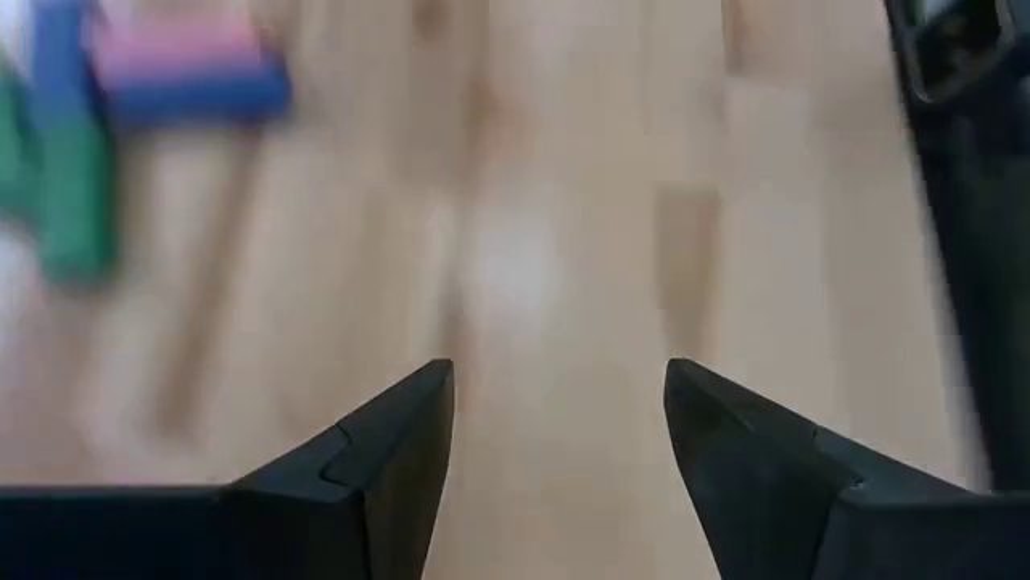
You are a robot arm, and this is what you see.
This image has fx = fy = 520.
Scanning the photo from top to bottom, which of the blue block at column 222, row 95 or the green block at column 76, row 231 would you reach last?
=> the green block
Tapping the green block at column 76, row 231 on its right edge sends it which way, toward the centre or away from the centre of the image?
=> away from the centre
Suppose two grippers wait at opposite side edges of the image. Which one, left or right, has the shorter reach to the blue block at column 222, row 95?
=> left
